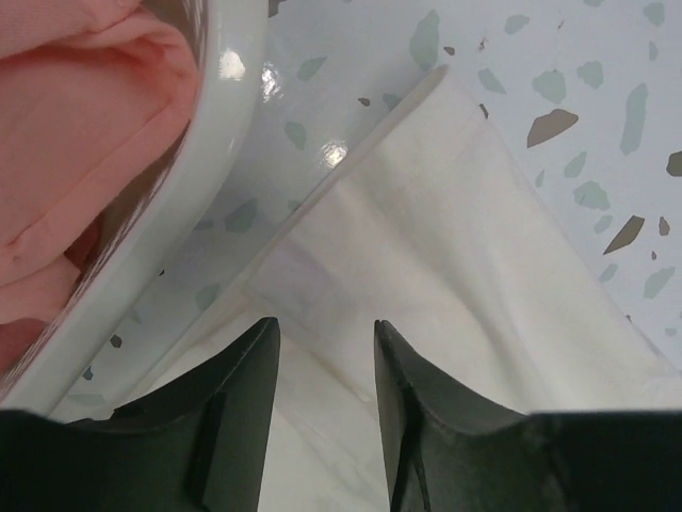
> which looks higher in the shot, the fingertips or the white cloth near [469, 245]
the white cloth near [469, 245]
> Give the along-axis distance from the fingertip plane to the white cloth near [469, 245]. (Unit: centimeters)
approx. 4.9 centimeters
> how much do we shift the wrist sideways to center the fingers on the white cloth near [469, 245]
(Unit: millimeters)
63 millimeters right
